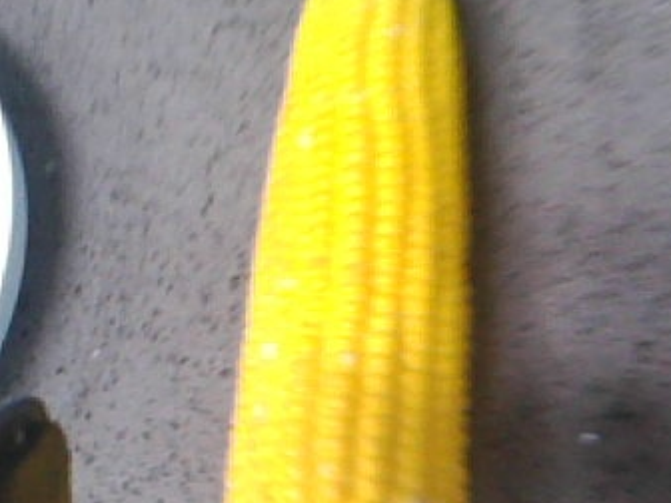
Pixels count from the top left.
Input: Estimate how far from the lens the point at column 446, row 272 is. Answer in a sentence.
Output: It's roughly 21.3 centimeters from the lens.
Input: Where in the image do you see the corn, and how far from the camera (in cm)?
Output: column 358, row 278, 20.5 centimeters
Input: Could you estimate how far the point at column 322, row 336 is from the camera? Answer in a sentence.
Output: Its depth is about 20.4 centimeters.
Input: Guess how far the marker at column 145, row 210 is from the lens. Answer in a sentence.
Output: I don't see the marker anywhere in the frame.
